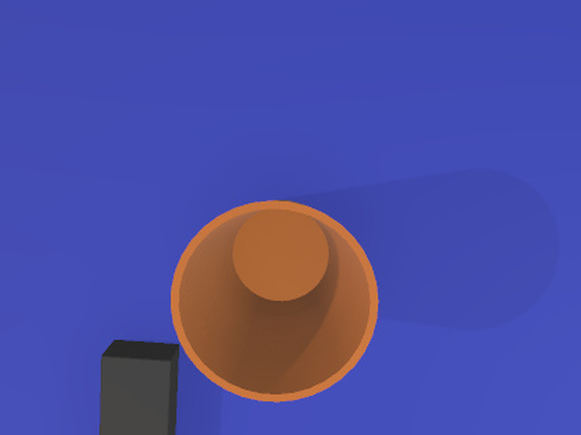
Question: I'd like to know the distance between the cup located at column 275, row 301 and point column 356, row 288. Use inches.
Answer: Estimated: 3.1 in.

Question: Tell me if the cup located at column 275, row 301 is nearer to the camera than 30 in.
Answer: Yes

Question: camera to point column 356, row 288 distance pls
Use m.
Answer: It's 0.291 m away.

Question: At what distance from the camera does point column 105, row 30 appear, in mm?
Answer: It's about 348 mm away.

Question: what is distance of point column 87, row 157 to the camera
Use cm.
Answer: Looks like 35.7 cm.

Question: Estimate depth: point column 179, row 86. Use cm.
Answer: Roughly 35.1 cm.

